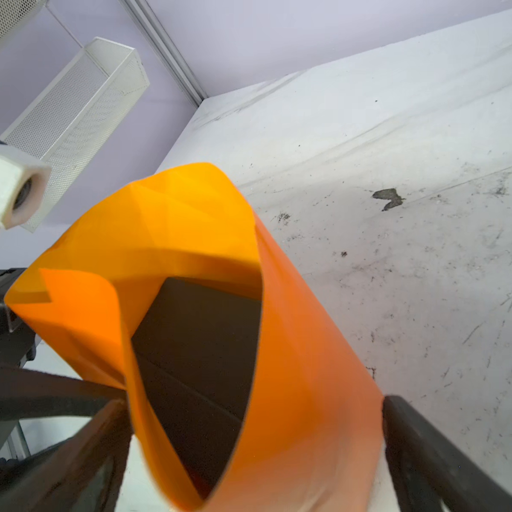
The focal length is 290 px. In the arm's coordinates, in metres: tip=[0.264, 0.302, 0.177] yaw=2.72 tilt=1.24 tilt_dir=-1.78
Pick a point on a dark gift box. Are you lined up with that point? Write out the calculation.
Dark gift box: pixel (201, 346)
Going straight down, the gripper lands at: (369, 462)
Offset right in the picture ≈ -0.051 m
Offset up in the picture ≈ 0.044 m
Picture right, in the arm's axes = (cos(yaw), sin(yaw)) = (cos(2.72), sin(2.72)) = (-0.912, 0.409)
Picture up, in the arm's axes = (-sin(yaw), cos(yaw)) = (-0.409, -0.912)
Move = offset right · picture right + offset up · picture up = -0.051 · (-0.912, 0.409) + 0.044 · (-0.409, -0.912) = (0.029, -0.061) m
Goal = tip + move = (0.264, 0.302) + (0.029, -0.061) = (0.293, 0.241) m
Distance to move = √(0.029² + (-0.061)²) = 0.068 m
Lined up (within 0.02 m)? 0.068 ≥ 0.02, so no
